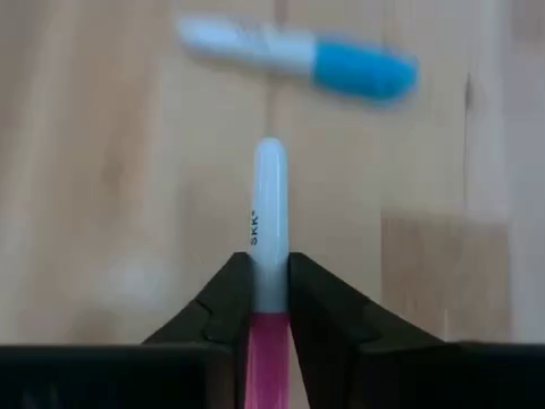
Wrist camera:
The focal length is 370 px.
What's your best estimate of how long the blue-capped marker at (352, 68) is?
Answer: 9.0 centimeters.
Compare the blue-capped marker at (352, 68) with the pink marker at (266, 386): which one is closer to the camera?
Answer: The pink marker.
